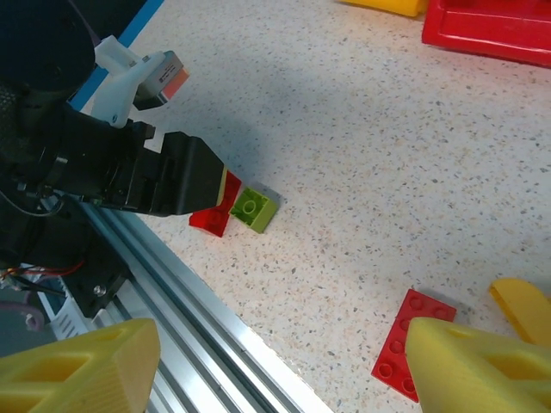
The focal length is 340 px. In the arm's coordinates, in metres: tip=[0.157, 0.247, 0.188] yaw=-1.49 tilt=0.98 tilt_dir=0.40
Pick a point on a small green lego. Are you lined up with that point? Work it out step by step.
Small green lego: pixel (255, 210)
Where the gripper would land, going straight down: (383, 354)
Offset right in the image ≈ -0.097 m
Offset up in the image ≈ 0.124 m
Image right, in the arm's axes = (cos(yaw), sin(yaw)) = (cos(-1.49), sin(-1.49)) = (0.081, -0.997)
Image up, in the arm's axes = (-sin(yaw), cos(yaw)) = (0.997, 0.081)
Move = offset right * image right + offset up * image up = -0.097 * (0.081, -0.997) + 0.124 * (0.997, 0.081) = (0.116, 0.107) m
New position = tip + move = (0.157, 0.247) + (0.116, 0.107) = (0.273, 0.354) m
Distance to move = sqrt(0.116^2 + 0.107^2) = 0.158 m
Lined up (within 0.02 m)? 0.158 >= 0.02, so no
